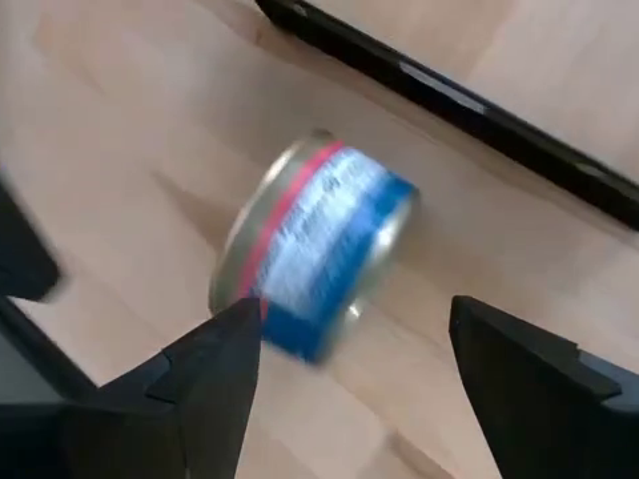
point [543, 353] to the salmon can @ [313, 246] dist: 7.3 cm.
distance from camera to the salmon can @ [313, 246]: 13.1 cm.
point [242, 330] depth value: 8.6 cm.
range point [16, 329] to point [619, 161]: 33.9 cm.
sensor-to-point [619, 161] distance: 17.9 cm.
